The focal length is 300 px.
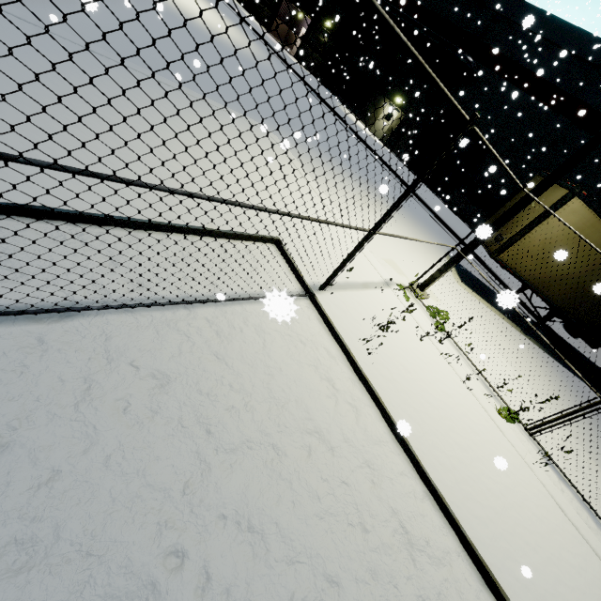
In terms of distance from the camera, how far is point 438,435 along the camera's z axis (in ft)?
13.7

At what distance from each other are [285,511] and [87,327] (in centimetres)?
236

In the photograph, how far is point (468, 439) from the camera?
4.52m

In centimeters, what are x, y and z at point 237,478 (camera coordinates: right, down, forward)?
(-54, 150, 254)

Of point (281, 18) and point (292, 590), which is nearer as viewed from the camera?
point (292, 590)

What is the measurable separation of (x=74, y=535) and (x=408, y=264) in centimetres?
907

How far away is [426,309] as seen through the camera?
714cm

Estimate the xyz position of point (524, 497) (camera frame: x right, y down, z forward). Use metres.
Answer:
(3.26, 2.86, 4.38)

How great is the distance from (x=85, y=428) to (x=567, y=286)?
13225mm

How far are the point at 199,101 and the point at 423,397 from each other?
827 cm

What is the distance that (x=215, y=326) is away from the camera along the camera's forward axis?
345 cm

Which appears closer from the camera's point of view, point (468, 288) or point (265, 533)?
point (265, 533)

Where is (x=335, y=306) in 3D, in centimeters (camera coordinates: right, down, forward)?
(57, 10, 486)

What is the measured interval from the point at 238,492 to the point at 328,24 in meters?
38.7

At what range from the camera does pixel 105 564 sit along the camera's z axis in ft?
5.99

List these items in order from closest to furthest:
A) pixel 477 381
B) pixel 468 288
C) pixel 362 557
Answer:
pixel 362 557, pixel 477 381, pixel 468 288

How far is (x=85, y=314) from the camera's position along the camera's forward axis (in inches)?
107

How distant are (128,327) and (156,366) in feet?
1.58

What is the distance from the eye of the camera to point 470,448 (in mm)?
4387

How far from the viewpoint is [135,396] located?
2.52 m

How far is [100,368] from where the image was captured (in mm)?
2508

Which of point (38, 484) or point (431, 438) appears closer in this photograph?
point (38, 484)

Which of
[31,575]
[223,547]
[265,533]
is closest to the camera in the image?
[31,575]
